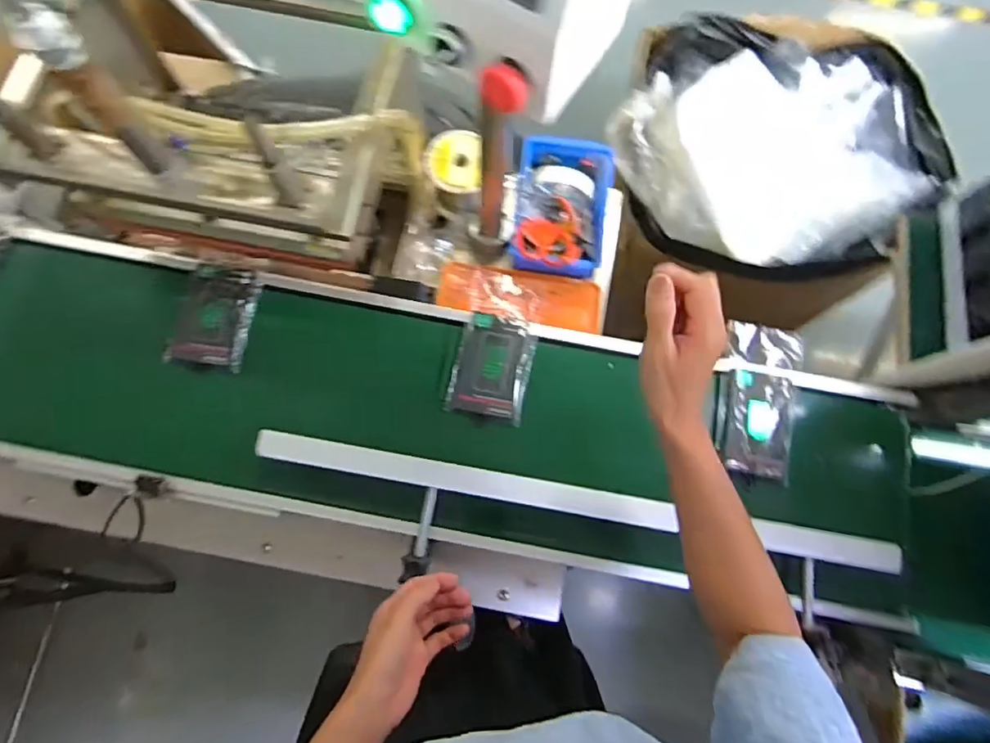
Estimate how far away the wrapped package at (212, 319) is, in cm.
74.7
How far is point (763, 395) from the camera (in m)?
0.730
